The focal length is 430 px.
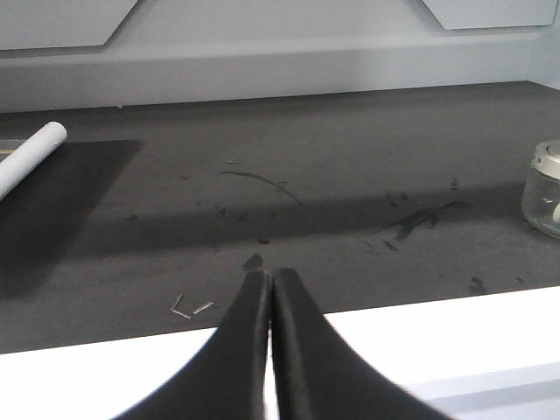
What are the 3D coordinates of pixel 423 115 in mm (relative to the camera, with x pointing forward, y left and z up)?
(826, -288, 143)

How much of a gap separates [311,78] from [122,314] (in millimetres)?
752

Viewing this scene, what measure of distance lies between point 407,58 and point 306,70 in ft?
0.765

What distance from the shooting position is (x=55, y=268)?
0.415 m

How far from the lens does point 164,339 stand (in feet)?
0.987

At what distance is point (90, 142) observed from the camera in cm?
74.3

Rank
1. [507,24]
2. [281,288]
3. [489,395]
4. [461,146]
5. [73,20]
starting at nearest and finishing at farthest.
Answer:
[281,288] < [489,395] < [461,146] < [73,20] < [507,24]

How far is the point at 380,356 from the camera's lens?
0.937ft

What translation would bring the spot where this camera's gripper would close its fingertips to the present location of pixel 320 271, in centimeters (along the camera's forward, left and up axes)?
(27.7, -4.5, -4.5)

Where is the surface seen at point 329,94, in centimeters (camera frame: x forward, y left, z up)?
(98.6, -13.2, 21.7)

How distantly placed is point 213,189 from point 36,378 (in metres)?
0.319

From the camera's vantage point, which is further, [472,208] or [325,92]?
[325,92]

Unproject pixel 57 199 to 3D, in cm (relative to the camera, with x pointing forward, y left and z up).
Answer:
(54.9, 27.0, -1.1)

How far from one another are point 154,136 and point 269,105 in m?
0.270

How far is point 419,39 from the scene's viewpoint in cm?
97.7

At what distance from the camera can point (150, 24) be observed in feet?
2.919

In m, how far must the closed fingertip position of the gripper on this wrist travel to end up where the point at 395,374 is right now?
0.192

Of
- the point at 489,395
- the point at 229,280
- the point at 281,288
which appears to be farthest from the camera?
the point at 229,280

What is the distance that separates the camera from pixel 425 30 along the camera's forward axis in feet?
3.179

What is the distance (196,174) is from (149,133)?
221 mm

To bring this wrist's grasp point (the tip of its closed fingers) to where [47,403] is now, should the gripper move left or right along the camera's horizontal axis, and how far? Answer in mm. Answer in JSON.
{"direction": "left", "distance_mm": 133}

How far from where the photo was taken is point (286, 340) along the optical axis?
0.274 feet

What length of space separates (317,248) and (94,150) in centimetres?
44.9

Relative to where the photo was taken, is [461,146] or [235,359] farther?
[461,146]

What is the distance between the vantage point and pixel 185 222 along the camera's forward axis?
1.594 feet

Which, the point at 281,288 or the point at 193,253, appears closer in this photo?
the point at 281,288

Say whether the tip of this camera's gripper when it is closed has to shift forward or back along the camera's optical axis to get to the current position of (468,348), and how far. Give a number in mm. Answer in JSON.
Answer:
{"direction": "forward", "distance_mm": 169}
